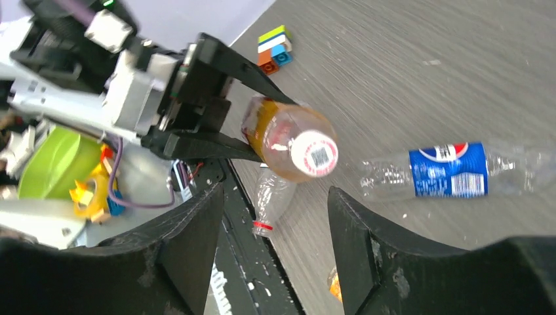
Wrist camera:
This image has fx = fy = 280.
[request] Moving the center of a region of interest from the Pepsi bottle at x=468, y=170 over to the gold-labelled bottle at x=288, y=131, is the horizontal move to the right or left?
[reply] Left
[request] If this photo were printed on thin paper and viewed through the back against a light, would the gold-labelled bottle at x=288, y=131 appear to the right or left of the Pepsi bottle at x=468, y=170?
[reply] Right
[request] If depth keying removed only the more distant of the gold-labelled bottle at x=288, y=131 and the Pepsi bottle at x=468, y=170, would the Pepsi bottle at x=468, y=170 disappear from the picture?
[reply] Yes
